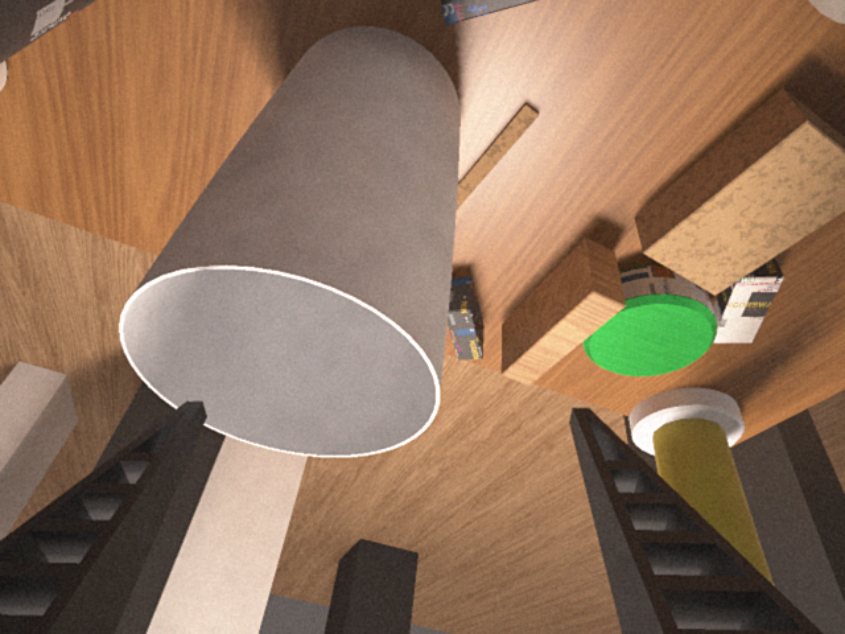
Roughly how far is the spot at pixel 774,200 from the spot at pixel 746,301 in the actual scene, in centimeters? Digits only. 9.5
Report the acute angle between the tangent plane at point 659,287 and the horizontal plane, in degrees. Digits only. 90
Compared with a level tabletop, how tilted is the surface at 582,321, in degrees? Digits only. 0
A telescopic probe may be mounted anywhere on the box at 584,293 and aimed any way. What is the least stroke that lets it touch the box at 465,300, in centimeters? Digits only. 1.4
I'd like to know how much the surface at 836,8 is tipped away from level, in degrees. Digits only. 66
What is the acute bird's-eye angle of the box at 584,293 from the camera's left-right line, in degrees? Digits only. 64
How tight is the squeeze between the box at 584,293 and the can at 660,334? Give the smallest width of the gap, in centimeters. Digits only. 0.6
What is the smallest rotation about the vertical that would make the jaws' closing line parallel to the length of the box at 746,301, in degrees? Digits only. 82
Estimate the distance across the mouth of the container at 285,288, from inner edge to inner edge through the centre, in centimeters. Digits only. 10.3
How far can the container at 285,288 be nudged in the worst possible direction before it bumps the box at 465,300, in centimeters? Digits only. 7.7
